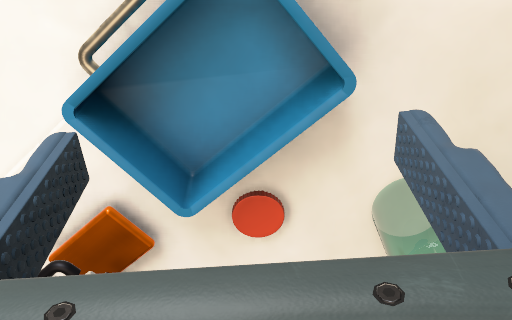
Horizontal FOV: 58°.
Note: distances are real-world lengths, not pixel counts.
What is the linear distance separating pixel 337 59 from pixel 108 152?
19.3cm

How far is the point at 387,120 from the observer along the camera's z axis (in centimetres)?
43.0

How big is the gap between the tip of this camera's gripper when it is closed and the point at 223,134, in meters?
0.263

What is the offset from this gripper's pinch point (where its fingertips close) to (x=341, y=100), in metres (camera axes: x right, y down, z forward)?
(0.071, -0.040, 0.186)

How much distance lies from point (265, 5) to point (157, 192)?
0.178 meters

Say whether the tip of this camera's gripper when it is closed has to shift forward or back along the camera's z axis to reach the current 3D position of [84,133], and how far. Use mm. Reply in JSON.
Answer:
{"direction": "forward", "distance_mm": 197}

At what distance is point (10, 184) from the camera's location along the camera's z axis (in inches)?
5.06

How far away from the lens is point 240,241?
0.497 meters

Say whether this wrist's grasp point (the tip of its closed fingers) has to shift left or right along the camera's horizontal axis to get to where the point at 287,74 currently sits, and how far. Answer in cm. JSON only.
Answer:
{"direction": "right", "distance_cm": 3.3}

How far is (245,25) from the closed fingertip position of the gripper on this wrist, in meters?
0.238

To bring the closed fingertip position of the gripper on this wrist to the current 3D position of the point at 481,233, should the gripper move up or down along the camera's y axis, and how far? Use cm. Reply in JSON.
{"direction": "down", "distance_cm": 2.2}

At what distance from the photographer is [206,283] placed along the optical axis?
0.243 ft

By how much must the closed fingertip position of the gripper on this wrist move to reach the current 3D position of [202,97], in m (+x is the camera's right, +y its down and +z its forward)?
(-0.042, -0.050, 0.243)

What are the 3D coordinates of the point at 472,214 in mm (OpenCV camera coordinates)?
(51, 13, 107)

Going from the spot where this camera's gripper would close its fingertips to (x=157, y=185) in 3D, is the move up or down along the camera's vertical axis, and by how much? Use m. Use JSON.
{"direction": "down", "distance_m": 0.026}

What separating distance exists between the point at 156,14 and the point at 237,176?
14.2 cm

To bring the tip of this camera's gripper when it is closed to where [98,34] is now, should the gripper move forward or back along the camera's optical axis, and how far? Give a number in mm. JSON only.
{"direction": "forward", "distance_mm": 163}

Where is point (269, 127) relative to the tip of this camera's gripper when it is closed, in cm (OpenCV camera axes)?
(1.7, -2.3, 23.0)

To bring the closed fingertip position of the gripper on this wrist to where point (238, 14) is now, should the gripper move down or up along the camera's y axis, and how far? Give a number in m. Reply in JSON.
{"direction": "up", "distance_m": 0.113}

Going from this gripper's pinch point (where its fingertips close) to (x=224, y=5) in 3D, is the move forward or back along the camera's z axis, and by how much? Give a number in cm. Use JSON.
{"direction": "forward", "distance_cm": 20.5}
